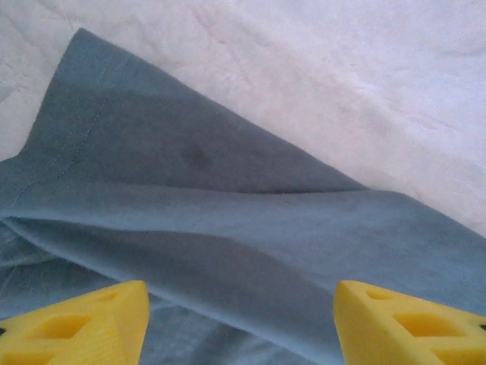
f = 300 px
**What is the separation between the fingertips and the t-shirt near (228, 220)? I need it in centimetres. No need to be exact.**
About 7 centimetres straight-line.

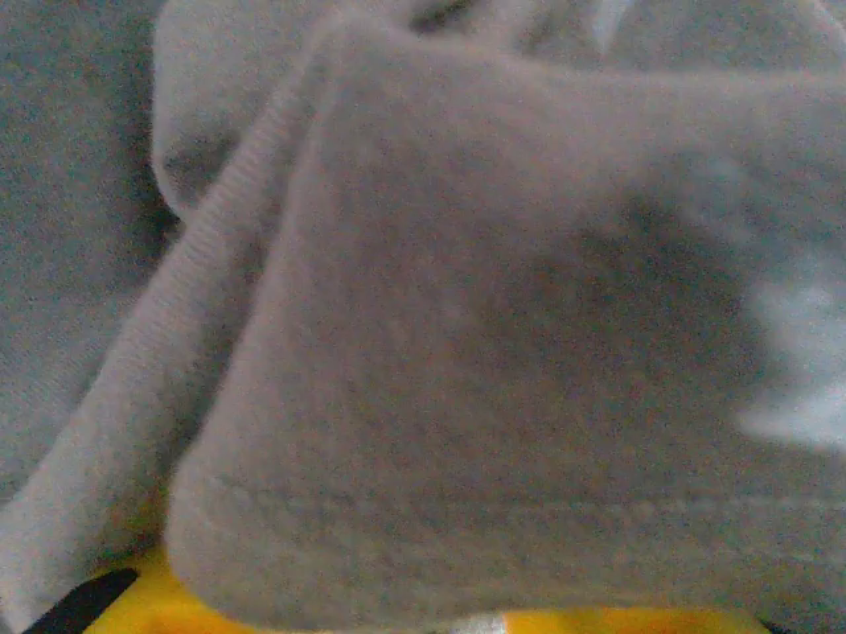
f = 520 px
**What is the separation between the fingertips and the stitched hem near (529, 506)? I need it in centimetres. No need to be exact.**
About 4 centimetres straight-line.

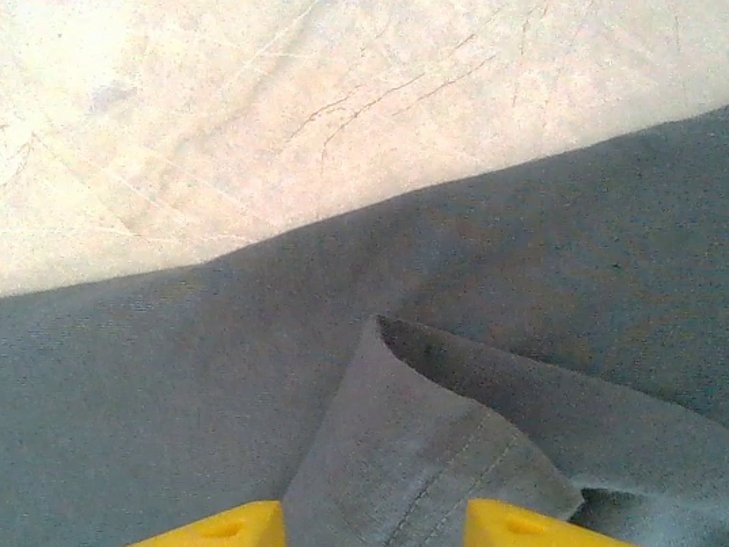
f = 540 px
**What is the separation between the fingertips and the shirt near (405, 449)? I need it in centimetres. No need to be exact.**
About 3 centimetres straight-line.

